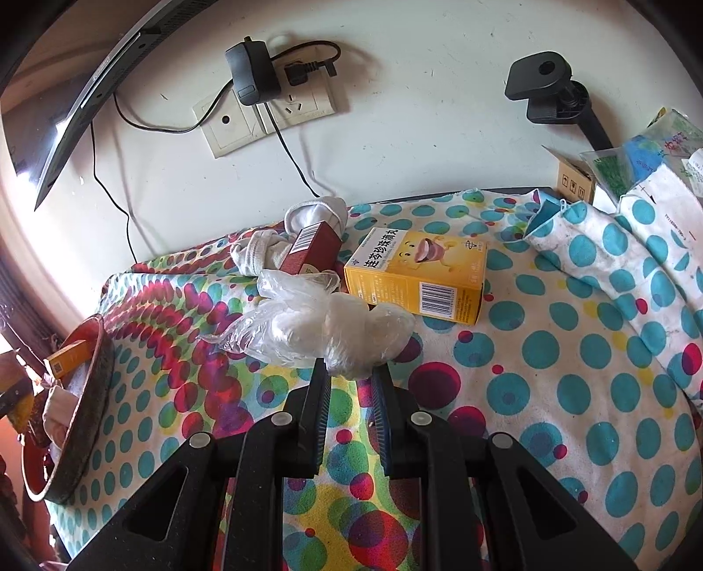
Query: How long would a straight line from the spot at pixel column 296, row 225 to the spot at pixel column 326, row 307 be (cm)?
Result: Approximately 15.8 centimetres.
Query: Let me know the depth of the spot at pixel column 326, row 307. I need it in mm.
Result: Approximately 116 millimetres.
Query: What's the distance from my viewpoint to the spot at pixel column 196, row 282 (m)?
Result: Approximately 0.268 metres.
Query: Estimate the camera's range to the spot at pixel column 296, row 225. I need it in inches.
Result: Approximately 9.9 inches.
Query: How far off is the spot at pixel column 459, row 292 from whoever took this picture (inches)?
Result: Approximately 5.6 inches.
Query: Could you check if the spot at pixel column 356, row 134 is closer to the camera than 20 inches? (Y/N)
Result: Y.
